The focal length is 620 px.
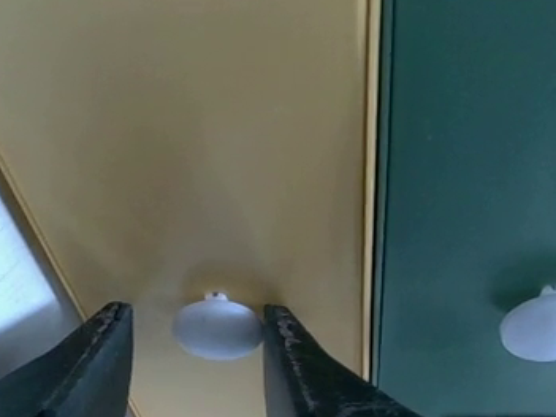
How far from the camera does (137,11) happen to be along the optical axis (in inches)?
3.63

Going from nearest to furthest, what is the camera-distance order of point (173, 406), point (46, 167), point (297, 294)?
1. point (46, 167)
2. point (297, 294)
3. point (173, 406)

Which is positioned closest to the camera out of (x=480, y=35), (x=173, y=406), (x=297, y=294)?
(x=480, y=35)

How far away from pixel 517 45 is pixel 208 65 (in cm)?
4.5

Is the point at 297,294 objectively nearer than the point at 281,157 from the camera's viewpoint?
No

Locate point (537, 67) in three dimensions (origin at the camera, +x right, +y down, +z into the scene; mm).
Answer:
(38, -21, 97)

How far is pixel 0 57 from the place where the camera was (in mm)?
98

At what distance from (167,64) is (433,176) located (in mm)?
50

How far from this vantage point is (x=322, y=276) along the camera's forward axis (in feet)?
0.435

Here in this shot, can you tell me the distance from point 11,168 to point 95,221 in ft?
0.064

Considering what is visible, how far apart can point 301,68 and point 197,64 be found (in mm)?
16

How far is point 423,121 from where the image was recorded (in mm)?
105

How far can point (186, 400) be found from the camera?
17.7 centimetres

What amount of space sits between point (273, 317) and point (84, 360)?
0.043m

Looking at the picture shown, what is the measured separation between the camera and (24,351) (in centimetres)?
12.9

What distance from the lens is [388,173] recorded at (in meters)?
0.114

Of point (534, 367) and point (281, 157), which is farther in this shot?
point (534, 367)

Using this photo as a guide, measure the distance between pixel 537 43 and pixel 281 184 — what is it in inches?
1.82

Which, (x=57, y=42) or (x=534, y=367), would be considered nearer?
(x=57, y=42)

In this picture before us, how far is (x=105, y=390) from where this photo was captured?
119 mm

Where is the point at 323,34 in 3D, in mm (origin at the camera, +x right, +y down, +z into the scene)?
(6, -25, 93)

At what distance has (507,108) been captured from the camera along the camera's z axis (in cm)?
10.2

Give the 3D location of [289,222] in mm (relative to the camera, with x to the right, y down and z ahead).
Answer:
(2, 3, 122)
